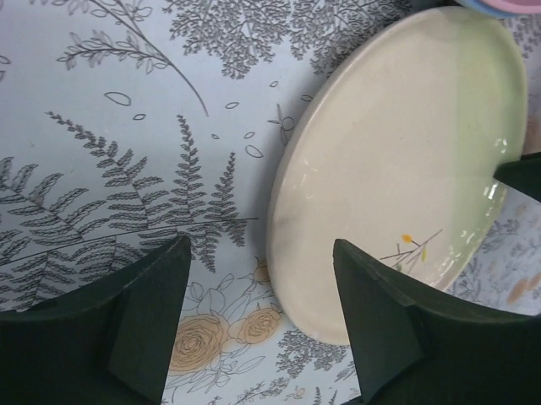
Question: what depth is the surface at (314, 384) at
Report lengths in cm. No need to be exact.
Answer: 25 centimeters

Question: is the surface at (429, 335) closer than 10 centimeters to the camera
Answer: yep

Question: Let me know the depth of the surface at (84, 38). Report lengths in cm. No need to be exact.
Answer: 11 centimeters

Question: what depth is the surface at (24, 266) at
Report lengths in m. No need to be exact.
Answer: 0.12 meters

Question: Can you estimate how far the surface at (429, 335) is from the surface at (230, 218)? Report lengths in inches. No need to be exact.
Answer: 4 inches

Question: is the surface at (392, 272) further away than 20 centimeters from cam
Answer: nope

